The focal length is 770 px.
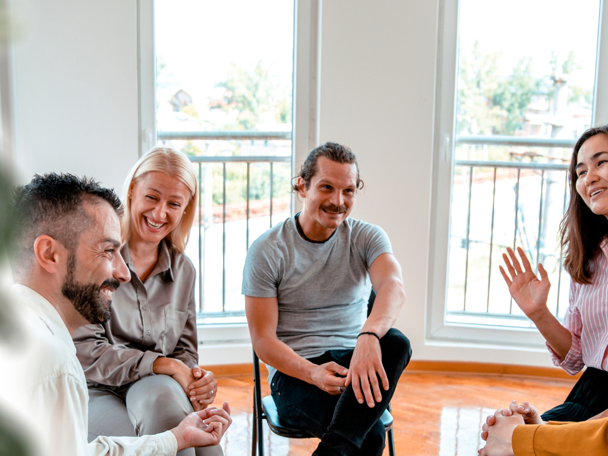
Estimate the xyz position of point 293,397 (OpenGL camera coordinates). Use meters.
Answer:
(-0.03, -0.49, -2.20)

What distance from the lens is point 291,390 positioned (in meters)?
2.23

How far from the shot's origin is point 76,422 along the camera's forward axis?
114 cm

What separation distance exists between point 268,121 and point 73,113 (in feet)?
3.21

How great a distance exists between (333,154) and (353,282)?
404 millimetres

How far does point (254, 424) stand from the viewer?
235 cm

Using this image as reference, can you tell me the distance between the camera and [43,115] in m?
3.67

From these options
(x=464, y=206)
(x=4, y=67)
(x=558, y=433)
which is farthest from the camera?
(x=464, y=206)

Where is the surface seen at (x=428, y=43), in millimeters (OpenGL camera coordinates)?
(632, 928, -3976)

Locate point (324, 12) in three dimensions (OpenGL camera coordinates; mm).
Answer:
(103, 1076, -3966)

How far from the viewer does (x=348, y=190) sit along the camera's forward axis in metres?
2.39

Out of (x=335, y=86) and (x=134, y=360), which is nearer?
(x=134, y=360)

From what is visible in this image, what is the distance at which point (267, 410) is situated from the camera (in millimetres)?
2250

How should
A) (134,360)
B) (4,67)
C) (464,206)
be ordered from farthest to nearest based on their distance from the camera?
(464,206), (4,67), (134,360)

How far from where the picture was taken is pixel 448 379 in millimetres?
4015

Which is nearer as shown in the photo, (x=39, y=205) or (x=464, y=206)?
(x=39, y=205)

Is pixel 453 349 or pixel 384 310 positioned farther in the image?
pixel 453 349

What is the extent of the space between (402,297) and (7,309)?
216cm

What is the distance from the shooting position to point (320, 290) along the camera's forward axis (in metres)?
2.40

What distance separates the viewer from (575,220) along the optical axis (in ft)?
7.12

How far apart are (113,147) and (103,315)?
7.76ft

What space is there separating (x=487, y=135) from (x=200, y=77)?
1530mm

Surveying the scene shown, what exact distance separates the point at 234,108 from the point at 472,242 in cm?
150
